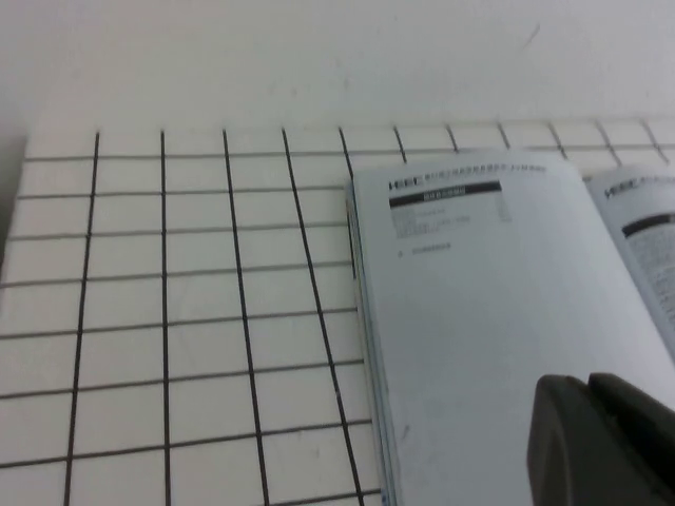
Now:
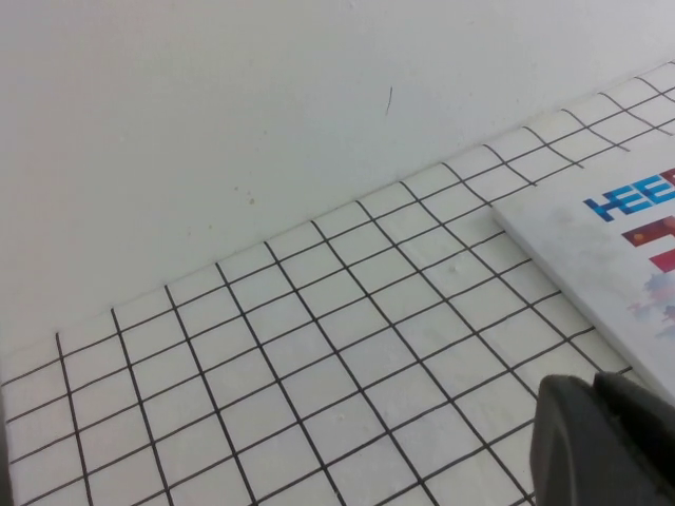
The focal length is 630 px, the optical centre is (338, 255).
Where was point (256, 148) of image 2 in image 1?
[368, 20]
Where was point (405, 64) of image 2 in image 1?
out of view
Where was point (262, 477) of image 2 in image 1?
[259, 357]
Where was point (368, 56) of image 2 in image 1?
out of view
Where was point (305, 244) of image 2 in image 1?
[369, 144]
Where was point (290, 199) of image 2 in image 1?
[374, 92]
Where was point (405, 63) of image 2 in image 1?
out of view
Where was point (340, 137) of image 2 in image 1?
[454, 46]
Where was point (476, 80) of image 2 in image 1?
[614, 45]
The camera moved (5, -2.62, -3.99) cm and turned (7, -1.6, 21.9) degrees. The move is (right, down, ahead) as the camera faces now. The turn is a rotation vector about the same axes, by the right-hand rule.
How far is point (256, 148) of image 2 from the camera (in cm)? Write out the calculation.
Match in image 1: (368, 20)
Lens distortion: small
Without the rotation = (368, 20) rotated by (-7, 1.6, -21.9) degrees = (311, 105)
Disparity in x = 311 - 256 = 55 px
Pixels from centre = 311 - 338 = -27 px
Depth = (focal length · move right - pixels from centre · move ahead) / disparity = (630 · 5 - (-27) · (-3.99)) / 55 = (3150 - 107.73) / 55 = 3042.27 / 55 = 55.3 cm
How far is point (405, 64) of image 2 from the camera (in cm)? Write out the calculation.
Match in image 1: out of view, so can't triangulate
Depth ≈ 55.9 cm
